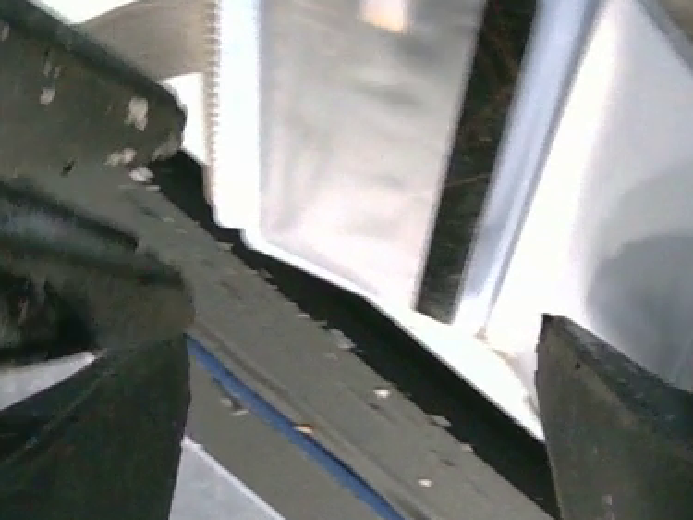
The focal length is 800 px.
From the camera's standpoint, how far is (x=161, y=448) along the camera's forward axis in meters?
0.115

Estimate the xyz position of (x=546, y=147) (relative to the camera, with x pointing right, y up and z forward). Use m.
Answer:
(0.036, 0.020, 0.143)

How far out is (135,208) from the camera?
0.246m

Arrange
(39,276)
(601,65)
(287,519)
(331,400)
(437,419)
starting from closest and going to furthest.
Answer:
(39,276) → (601,65) → (437,419) → (331,400) → (287,519)

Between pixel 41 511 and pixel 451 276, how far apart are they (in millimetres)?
113

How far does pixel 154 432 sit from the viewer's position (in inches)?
4.36

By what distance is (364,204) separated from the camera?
0.567 feet

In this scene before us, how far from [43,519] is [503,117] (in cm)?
10.1

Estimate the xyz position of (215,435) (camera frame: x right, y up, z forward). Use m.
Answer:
(-0.050, -0.067, 0.306)

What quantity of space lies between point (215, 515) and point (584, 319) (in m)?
0.254

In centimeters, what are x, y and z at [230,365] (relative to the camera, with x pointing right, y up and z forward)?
(-3.9, -3.6, 27.3)

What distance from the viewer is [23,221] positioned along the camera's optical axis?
8.5cm

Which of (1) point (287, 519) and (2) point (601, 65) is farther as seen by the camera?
(1) point (287, 519)

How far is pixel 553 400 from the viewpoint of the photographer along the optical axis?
0.401 feet

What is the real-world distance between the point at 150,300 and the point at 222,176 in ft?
0.304

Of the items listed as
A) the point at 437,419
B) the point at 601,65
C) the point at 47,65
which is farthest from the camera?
the point at 437,419

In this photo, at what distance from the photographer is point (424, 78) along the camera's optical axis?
0.479ft

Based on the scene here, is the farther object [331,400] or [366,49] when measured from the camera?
[331,400]

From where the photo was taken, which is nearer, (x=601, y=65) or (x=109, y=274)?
(x=109, y=274)

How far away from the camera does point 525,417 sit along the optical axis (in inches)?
8.41

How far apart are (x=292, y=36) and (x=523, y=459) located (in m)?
0.137

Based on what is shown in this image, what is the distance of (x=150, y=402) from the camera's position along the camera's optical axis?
11.1 cm

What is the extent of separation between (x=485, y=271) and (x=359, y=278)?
33 mm
